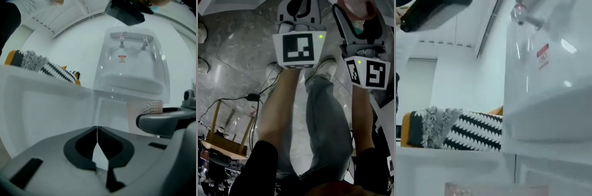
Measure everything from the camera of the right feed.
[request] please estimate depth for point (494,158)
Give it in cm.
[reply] approx. 23.4 cm
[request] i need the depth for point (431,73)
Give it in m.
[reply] approx. 3.374 m
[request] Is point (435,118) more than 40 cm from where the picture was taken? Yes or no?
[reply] yes
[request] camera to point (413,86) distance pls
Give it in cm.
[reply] approx. 319.2 cm
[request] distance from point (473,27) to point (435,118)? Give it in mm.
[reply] approx. 2991 mm
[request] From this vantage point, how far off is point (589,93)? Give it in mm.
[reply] approx. 68 mm
